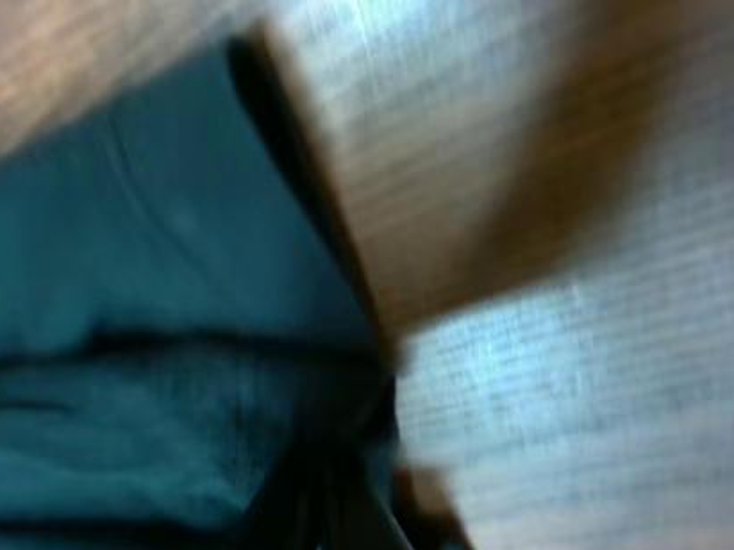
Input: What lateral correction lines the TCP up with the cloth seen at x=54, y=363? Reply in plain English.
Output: Best guess: 2.3 in left.
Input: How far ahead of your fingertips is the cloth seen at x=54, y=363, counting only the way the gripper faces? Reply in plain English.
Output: About 1.3 in, forward only.
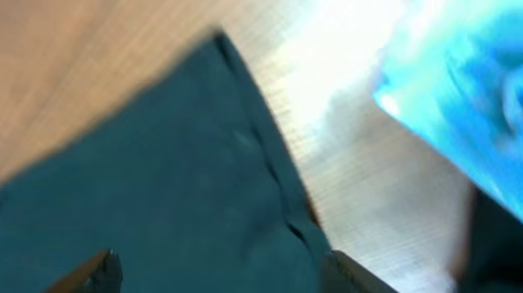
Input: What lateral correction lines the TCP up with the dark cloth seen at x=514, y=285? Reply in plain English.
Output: Best guess: 5.9 in right.
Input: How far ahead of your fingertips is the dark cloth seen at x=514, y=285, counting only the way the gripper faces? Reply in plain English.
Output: About 2.4 in, forward only.
